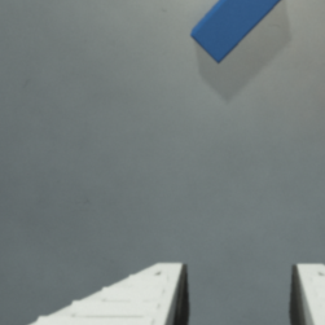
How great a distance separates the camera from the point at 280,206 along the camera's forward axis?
1.189ft

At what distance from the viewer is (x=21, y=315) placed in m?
0.442

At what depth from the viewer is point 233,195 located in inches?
14.30

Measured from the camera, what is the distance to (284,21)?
30.8 cm

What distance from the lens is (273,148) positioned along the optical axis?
0.343m

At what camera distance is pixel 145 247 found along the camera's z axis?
15.51 inches

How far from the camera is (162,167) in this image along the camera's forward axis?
1.185 ft

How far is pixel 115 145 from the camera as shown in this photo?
35.9 centimetres

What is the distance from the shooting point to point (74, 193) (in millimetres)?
380
